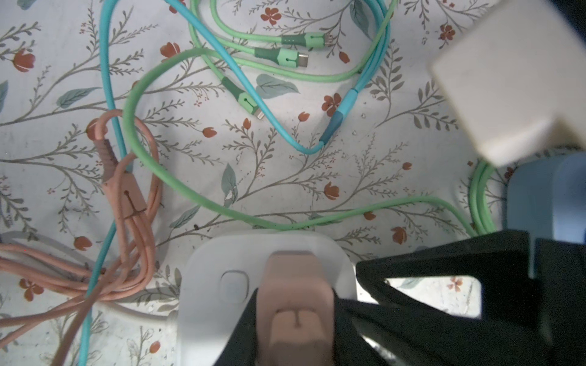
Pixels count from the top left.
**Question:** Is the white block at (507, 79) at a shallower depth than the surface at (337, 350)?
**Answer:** Yes

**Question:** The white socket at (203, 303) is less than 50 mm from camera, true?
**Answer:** No

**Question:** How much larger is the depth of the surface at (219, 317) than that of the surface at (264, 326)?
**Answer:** 41 mm

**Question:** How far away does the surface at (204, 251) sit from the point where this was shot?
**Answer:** 114 mm

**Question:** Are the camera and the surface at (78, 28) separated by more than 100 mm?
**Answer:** Yes

